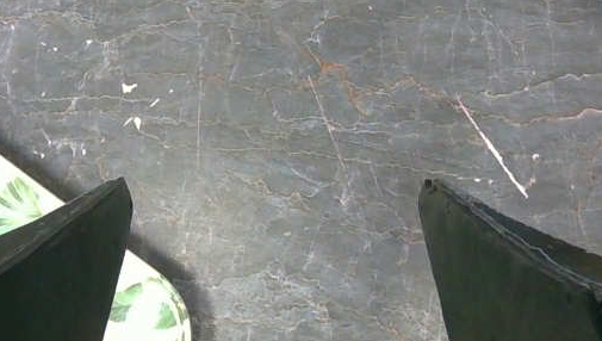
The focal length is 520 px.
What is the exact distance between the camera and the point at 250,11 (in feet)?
1.077

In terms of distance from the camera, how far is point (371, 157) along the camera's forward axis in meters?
0.309

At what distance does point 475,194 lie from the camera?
29.9 centimetres

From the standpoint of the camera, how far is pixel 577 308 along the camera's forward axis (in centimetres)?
7.5

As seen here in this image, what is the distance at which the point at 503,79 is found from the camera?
0.989 feet

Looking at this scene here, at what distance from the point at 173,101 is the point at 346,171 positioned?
0.121 metres

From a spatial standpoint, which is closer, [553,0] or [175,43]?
[553,0]

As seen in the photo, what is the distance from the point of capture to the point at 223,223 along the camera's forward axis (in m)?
0.319

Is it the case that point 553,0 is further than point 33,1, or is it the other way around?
point 33,1

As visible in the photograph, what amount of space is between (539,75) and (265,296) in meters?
0.205

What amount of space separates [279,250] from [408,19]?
0.161 metres

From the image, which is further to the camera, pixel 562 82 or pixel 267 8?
pixel 267 8

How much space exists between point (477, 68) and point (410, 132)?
0.054 metres

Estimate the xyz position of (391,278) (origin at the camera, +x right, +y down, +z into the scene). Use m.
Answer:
(0.051, 0.061, 0.302)

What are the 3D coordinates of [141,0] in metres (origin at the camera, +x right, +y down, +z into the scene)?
(-0.110, -0.116, 0.341)

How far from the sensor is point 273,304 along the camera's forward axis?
31.1cm

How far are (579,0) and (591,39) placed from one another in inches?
0.96

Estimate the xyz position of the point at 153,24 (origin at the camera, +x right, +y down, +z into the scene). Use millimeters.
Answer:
(-100, -99, 338)

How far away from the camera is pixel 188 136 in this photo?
0.328m

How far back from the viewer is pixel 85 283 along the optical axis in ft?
0.376

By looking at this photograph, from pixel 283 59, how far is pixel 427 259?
148mm
